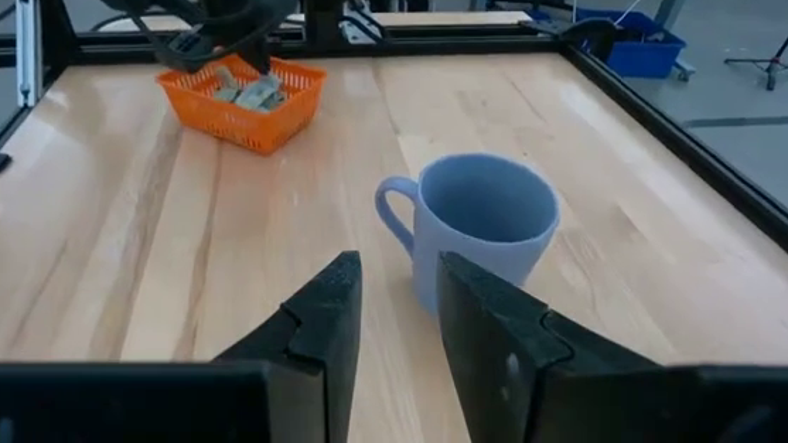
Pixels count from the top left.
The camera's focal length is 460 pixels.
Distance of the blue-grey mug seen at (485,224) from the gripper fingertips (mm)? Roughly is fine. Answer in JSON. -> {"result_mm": 233}
